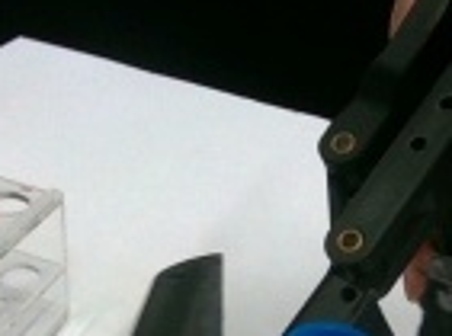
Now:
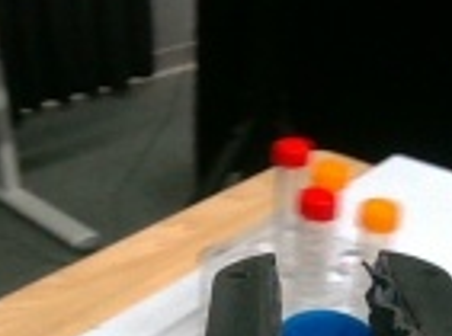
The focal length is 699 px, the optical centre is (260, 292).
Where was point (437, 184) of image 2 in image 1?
[64, 68]
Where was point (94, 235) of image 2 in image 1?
out of view
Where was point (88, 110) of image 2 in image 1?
out of view
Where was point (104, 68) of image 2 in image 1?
out of view
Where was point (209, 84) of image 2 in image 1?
out of view
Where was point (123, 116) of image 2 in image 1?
out of view
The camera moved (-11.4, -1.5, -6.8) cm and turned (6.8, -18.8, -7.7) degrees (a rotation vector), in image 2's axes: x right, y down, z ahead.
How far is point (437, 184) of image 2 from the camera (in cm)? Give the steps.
In image 1: (64, 68)
Lens distortion: small
With the camera's turn undone = (64, 68) rotated by (-6.8, 18.8, 7.7) degrees = (324, 154)
Parallax in x = 324 - 437 = -113 px
Pixels from centre = 324 - 260 = 64 px
Depth = (focal length · move right - pixels from centre · move ahead) / parallax = (699 · (-11.4) - 64 · (-6.8)) / (-113) = (-7968.6 - (-435.2)) / (-113) = -7533.4 / (-113) = 66.7 cm
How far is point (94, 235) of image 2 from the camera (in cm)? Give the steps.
In image 1: out of view, so can't triangulate
Depth ≈ 176.5 cm
